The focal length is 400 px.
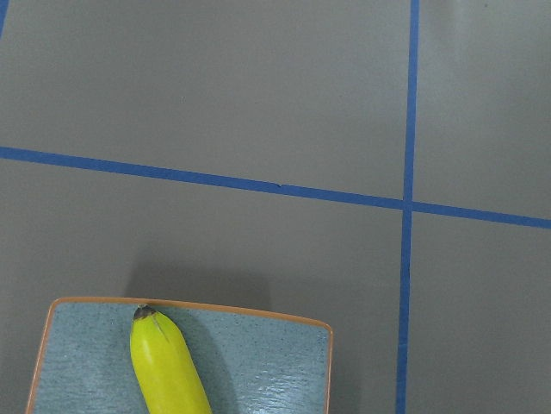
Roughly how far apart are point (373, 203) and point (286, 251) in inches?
4.02

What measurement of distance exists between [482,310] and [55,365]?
15.33 inches

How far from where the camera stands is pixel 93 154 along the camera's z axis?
1.180ft

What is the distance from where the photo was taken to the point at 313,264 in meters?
0.383

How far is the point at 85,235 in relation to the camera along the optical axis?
35.0 cm

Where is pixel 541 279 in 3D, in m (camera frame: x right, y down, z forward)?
(0.285, 0.076, 0.427)

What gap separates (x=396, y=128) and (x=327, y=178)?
0.095 meters

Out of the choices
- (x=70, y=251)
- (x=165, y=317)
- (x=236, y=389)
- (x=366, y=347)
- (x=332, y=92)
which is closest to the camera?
(x=165, y=317)

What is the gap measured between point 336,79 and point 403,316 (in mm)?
249

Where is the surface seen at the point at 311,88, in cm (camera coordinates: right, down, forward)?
(3.6, -12.3, 40.8)

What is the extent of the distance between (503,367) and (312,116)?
32.1 centimetres

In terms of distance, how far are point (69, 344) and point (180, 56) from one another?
271 millimetres

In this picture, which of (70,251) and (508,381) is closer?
(70,251)

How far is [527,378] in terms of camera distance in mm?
408

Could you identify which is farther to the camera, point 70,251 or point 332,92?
point 332,92

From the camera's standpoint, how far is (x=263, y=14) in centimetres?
41.0

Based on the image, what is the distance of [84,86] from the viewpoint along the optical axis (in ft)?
1.203

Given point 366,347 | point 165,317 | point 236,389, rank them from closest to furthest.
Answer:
point 165,317 < point 236,389 < point 366,347

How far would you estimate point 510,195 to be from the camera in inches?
17.11

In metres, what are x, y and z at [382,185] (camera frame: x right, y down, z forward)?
(0.109, -0.024, 0.408)

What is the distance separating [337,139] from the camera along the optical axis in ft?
1.331

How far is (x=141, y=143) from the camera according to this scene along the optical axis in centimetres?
36.9
